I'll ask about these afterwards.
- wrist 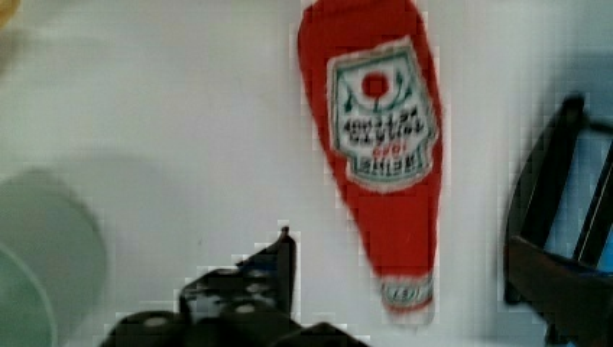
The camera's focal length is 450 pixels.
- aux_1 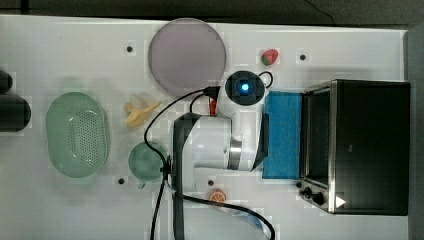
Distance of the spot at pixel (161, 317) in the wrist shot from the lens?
about 3.7 in
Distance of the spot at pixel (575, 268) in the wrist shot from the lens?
about 5.5 in
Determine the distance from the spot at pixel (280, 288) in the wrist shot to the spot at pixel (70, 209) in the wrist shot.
about 10.1 in
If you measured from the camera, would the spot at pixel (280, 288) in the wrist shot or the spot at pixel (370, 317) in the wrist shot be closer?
the spot at pixel (280, 288) in the wrist shot
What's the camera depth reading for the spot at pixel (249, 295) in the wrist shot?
about 4.4 in
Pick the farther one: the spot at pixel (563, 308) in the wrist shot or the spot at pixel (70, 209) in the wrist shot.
the spot at pixel (70, 209) in the wrist shot
